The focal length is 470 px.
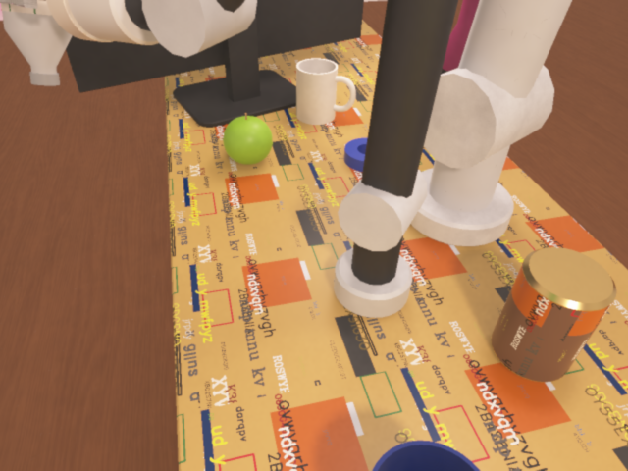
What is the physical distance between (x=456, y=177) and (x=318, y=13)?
1.629 feet

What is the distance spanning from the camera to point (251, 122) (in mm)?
682

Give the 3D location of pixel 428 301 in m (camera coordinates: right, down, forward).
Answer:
(0.126, 0.073, 0.518)

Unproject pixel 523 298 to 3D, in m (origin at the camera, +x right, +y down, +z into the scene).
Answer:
(0.180, 0.054, 0.407)

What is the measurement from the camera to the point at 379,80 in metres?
0.361

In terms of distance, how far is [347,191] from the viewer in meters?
0.672

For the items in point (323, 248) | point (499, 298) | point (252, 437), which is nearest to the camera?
point (252, 437)

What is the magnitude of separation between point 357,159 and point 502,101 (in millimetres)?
260

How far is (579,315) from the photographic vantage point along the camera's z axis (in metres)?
0.379

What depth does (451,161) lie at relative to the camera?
0.531m

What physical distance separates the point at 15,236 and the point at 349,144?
1.760m

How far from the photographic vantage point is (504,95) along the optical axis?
47.8 cm

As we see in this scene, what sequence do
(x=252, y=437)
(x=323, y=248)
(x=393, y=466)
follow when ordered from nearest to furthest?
1. (x=393, y=466)
2. (x=252, y=437)
3. (x=323, y=248)

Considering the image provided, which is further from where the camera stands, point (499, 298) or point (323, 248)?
point (323, 248)

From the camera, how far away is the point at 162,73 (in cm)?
78.7

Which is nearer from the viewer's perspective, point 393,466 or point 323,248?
point 393,466

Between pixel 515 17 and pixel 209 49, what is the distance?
0.535 meters

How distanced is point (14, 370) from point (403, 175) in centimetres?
153.7

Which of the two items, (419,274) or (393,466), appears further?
(419,274)

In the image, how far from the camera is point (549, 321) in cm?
39.3

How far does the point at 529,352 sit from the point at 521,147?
95.08 inches

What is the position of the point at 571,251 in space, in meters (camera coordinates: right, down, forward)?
(0.229, 0.014, 0.421)

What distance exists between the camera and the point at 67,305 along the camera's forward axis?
1660 mm
